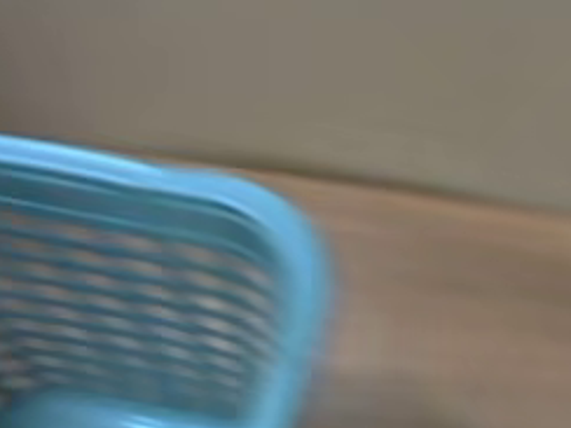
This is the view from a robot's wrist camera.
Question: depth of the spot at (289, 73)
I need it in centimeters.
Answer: 67.7 cm or so.

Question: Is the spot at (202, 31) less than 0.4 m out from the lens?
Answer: nope

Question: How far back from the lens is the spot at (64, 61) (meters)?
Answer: I'd say 0.742 m.

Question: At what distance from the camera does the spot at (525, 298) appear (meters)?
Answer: I'd say 0.662 m.

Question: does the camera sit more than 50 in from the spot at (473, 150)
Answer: nope

